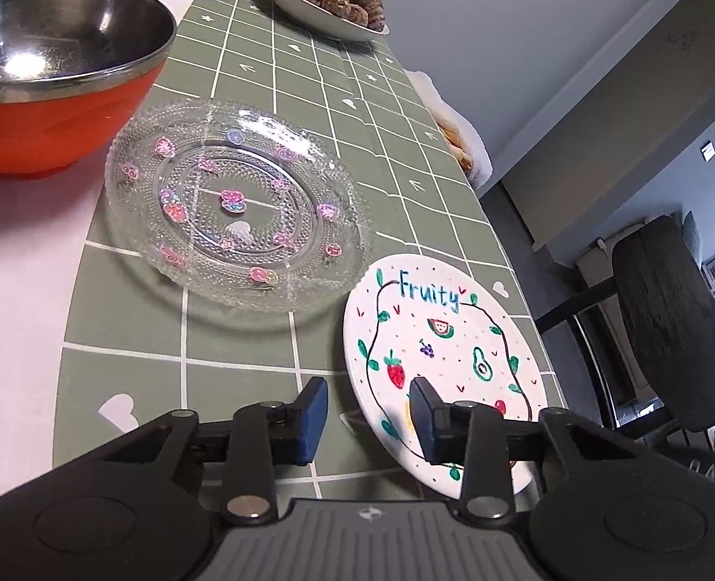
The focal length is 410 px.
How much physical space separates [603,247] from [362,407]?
8.218 ft

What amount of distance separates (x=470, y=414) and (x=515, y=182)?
2.739m

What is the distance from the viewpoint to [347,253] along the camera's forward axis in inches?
9.25

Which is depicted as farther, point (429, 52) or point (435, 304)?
point (429, 52)

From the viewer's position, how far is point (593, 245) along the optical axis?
2.247 m

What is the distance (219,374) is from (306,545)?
4.45 inches

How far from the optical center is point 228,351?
6.38 inches

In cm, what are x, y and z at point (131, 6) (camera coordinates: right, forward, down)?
(-12.1, 15.2, -15.0)

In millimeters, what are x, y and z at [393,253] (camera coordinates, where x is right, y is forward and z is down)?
(23, 260, -24)

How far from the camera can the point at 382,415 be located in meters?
0.173

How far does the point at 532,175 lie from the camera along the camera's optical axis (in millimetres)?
2406

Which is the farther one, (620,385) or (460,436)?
(620,385)

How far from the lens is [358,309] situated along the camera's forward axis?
0.200 meters

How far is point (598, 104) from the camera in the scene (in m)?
1.970

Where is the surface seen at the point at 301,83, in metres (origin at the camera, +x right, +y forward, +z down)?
(-0.051, 0.331, -0.185)

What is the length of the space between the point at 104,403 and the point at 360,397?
10.4 centimetres

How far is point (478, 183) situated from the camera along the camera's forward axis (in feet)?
3.322

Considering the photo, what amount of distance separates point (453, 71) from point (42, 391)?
1.236 m

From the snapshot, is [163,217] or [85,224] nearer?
[85,224]

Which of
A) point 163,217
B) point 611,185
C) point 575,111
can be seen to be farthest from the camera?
point 575,111

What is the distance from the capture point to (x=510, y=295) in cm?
30.8

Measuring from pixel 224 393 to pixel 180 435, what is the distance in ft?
0.229

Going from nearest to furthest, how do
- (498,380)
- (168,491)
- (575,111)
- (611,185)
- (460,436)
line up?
(168,491) < (460,436) < (498,380) < (611,185) < (575,111)
